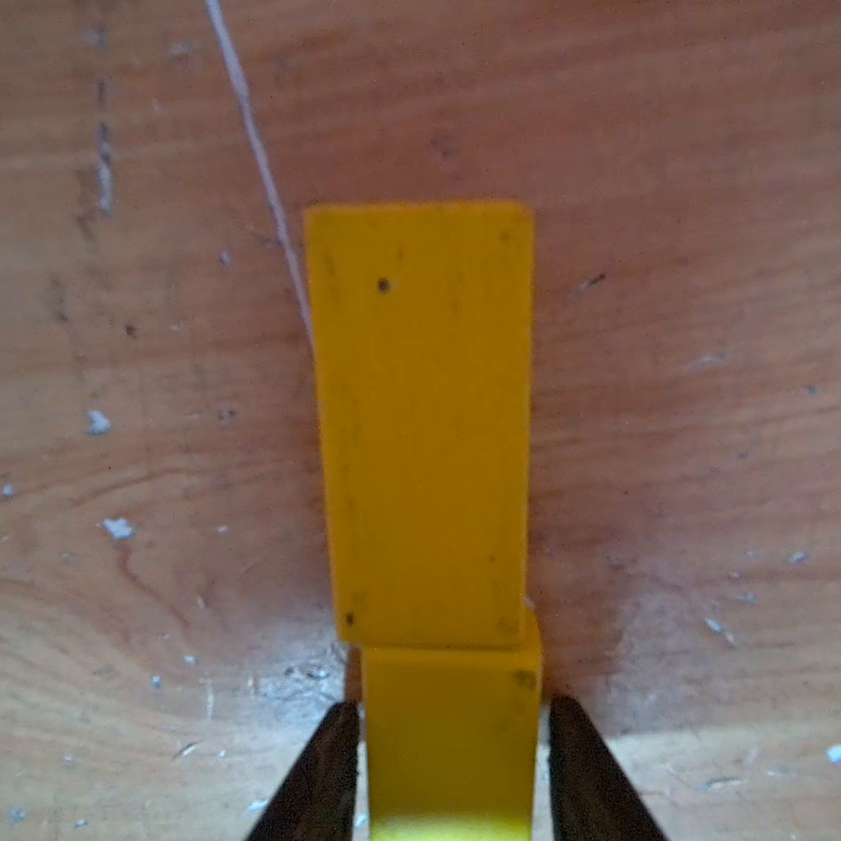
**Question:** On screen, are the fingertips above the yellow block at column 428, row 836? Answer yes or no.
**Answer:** Yes.

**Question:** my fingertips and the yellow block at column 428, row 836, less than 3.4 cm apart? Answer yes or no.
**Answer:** Yes.

